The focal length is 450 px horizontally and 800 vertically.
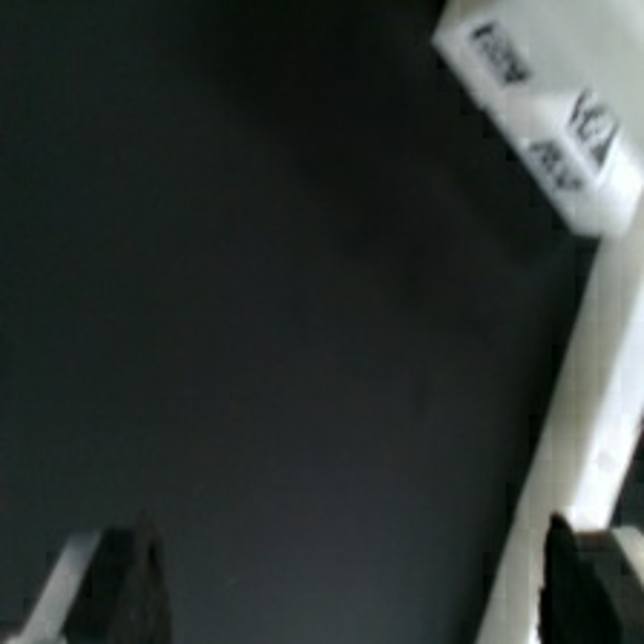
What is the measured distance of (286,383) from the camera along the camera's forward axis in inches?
8.51

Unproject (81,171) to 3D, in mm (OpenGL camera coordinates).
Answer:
(-103, 35, -192)

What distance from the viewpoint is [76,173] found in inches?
7.54

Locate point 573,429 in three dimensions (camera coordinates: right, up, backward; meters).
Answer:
(0.121, -0.031, -0.224)

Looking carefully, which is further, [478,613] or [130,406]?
[478,613]

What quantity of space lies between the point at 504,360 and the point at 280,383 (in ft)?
0.38

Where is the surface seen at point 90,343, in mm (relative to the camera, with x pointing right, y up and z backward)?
(-104, -7, -200)

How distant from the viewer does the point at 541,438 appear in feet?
0.79

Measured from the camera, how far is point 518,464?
24.0cm

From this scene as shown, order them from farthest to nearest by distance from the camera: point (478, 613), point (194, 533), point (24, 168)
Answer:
point (478, 613), point (194, 533), point (24, 168)

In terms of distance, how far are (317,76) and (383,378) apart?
0.283 feet

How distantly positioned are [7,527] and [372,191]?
186 millimetres

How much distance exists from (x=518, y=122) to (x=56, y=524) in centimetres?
23.4

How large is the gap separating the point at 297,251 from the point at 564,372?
0.14m

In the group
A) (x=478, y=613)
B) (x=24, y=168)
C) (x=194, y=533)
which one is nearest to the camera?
(x=24, y=168)

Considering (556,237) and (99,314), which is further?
(556,237)

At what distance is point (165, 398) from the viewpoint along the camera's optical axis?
0.683 ft

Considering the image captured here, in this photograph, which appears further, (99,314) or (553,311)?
(553,311)

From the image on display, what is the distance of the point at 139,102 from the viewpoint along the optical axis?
0.19 metres

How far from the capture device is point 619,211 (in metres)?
0.21

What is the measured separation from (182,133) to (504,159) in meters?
0.15

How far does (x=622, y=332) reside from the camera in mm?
211

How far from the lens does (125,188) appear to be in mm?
195
